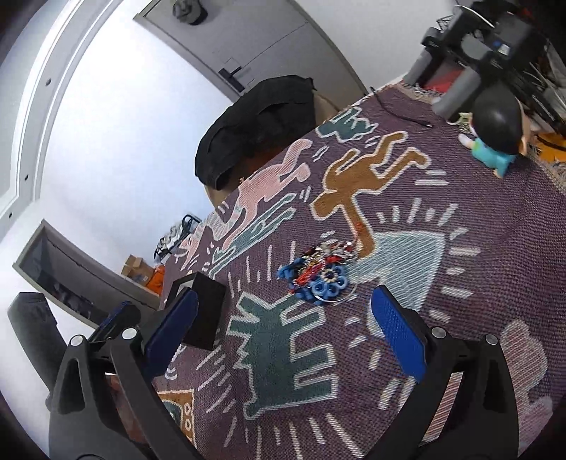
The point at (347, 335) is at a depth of 177 millimeters.
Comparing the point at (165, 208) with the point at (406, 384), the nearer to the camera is the point at (406, 384).
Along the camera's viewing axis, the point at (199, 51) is 1091 millimeters out.
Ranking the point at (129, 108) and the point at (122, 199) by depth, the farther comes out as the point at (122, 199).
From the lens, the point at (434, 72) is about 243 millimeters away.
